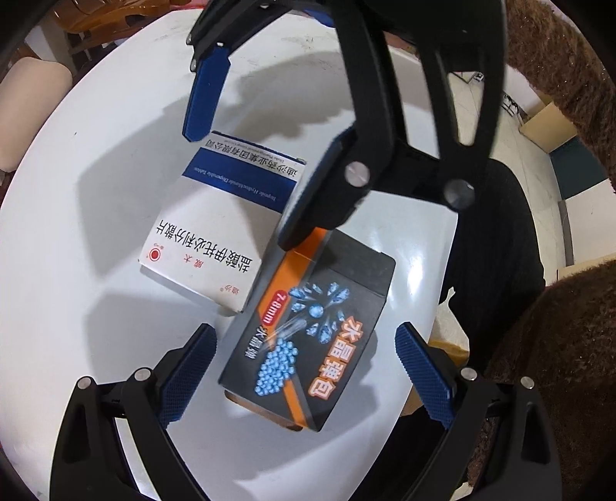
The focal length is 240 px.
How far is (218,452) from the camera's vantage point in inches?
3.90

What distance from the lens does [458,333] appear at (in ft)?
2.38

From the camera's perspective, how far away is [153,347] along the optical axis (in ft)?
0.35

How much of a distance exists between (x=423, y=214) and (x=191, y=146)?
16.7cm

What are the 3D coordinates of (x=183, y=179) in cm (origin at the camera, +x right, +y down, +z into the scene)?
(-6.3, -4.2, 10.7)

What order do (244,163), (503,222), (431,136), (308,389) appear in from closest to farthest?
1. (308,389)
2. (244,163)
3. (431,136)
4. (503,222)

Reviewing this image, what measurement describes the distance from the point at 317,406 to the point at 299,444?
0.158 ft

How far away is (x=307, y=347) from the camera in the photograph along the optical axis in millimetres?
95

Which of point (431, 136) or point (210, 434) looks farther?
point (431, 136)

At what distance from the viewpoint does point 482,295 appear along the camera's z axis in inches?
12.31

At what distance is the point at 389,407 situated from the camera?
122 millimetres

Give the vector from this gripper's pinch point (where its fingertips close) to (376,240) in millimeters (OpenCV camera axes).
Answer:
(44, -47, 9)

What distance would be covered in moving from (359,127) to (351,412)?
141 millimetres

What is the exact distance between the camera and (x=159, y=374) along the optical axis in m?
0.07

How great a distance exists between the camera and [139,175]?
4.86 inches

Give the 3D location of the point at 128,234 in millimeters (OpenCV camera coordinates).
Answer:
(-109, -16, 116)

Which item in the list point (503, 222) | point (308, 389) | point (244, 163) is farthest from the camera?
point (503, 222)

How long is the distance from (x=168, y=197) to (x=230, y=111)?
0.09m

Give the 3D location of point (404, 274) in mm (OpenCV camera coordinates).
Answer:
(62, 10, 139)

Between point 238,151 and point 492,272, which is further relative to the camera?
point 492,272

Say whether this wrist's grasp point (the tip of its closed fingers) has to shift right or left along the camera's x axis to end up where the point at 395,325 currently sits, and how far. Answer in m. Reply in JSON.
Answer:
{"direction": "right", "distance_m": 0.054}

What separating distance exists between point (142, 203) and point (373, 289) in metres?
0.14

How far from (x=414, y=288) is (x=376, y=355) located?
49 mm

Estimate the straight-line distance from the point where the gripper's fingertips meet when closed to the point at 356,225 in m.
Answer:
0.06

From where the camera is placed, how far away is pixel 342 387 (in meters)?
0.09

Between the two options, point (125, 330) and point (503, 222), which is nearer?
point (125, 330)

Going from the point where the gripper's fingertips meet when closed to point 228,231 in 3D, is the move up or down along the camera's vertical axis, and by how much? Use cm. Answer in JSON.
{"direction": "up", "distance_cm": 4.8}
